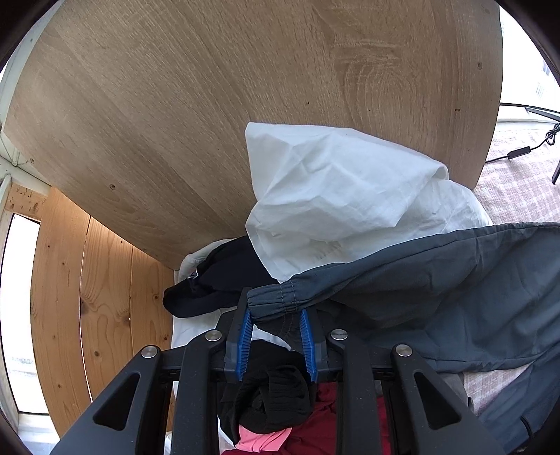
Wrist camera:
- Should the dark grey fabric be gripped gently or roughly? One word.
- Gently
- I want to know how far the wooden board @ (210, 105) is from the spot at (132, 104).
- about 6.8 cm
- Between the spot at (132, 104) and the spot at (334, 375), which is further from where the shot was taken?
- the spot at (132, 104)
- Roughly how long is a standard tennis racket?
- About 69 cm (27 inches)
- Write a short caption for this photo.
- A gripper holds the end of a dark grey cloth above a pile of fabrics near wooden surfaces.
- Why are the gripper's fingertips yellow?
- They aren't yellow; the gripper's fingers have blue parts.
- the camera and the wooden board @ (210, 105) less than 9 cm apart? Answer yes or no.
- no
